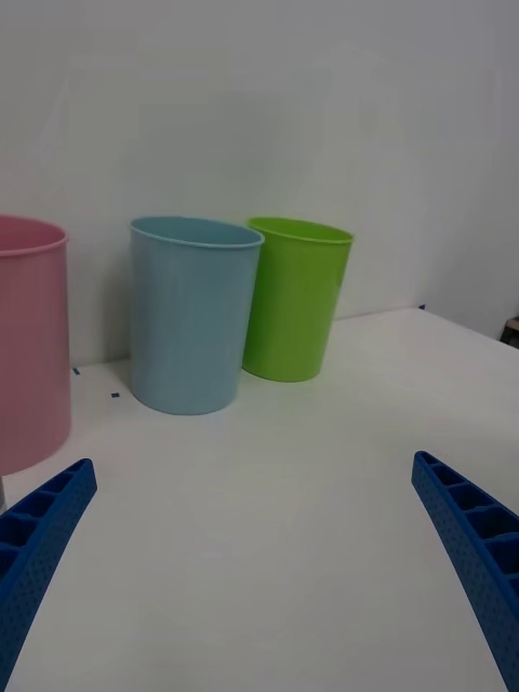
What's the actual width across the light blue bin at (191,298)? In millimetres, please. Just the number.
144
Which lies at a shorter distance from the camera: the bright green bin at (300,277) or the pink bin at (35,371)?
pink bin
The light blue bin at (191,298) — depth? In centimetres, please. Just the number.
47.9
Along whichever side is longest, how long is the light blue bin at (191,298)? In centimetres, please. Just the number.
26.5
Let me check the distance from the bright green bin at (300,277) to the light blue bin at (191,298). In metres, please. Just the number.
0.178
